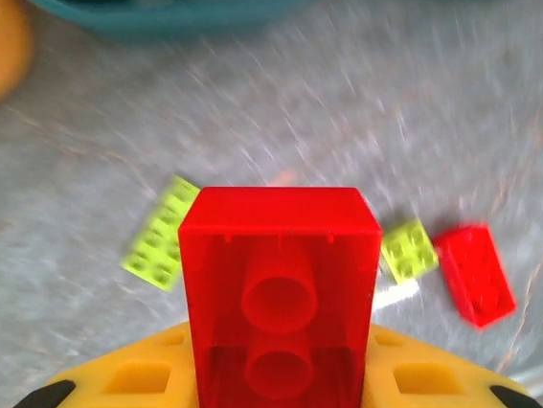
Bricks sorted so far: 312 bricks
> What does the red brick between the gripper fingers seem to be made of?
It seems to be made of plastic.
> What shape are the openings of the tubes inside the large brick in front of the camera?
Round
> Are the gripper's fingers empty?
No, they are holding a red brick.
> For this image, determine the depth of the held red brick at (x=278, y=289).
Roughly 62 millimetres
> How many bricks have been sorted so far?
So far, 312 bricks have been sorted.
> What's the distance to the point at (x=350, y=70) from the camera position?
Roughly 246 millimetres
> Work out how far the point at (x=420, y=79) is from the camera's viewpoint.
Roughly 254 millimetres
